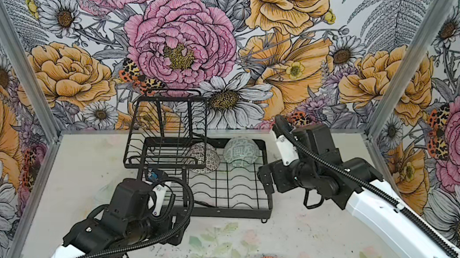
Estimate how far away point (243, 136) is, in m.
1.081
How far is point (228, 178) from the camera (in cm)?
107.2
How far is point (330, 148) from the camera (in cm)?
60.4
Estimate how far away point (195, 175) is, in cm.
108.9
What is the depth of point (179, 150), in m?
0.926
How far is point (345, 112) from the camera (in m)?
1.224
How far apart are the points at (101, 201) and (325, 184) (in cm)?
71.7
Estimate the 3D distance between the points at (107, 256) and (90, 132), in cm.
83.9
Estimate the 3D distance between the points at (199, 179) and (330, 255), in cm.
44.5
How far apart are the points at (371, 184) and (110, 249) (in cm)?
42.9
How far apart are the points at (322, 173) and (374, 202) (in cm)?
9.7
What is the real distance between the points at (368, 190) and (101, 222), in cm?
44.7
